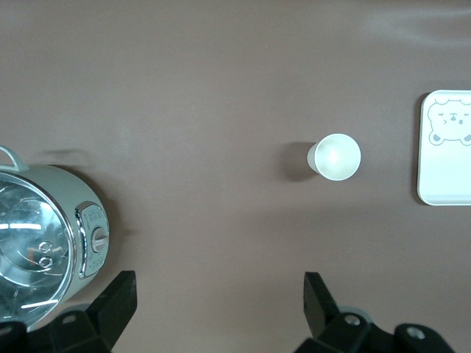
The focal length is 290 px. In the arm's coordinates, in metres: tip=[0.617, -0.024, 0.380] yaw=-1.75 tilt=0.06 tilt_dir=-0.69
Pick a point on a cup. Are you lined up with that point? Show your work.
Cup: at (334, 157)
Spot straight below the gripper: (226, 205)
Offset right in the picture ≈ 0.197 m
Offset up in the picture ≈ 0.087 m
Picture right, in the arm's axes = (cos(yaw), sin(yaw)) = (cos(-1.75), sin(-1.75)) = (-0.178, -0.984)
Picture up, in the arm's axes = (-sin(yaw), cos(yaw)) = (0.984, -0.178)
Move = offset right · picture right + offset up · picture up = 0.197 · (-0.178, -0.984) + 0.087 · (0.984, -0.178) = (0.051, -0.209) m
Target = tip + move = (0.617, -0.024) + (0.051, -0.209) = (0.668, -0.233) m
Length of the move = √(0.051² + (-0.209)²) = 0.215 m
Lined up (within 0.02 m)? 0.215 ≥ 0.02, so no
